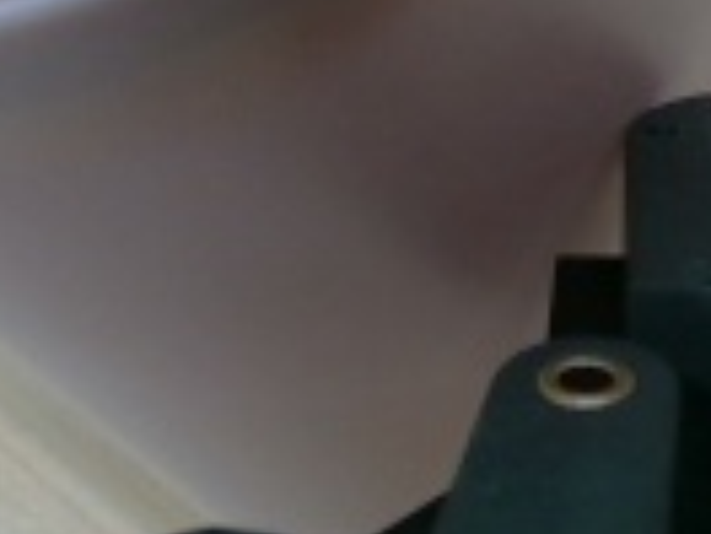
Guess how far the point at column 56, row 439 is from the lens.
~184 millimeters
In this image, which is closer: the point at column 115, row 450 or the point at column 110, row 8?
the point at column 110, row 8
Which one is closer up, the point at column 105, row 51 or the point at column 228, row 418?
the point at column 105, row 51
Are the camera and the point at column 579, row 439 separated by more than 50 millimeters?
yep
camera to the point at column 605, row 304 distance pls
~85 millimeters
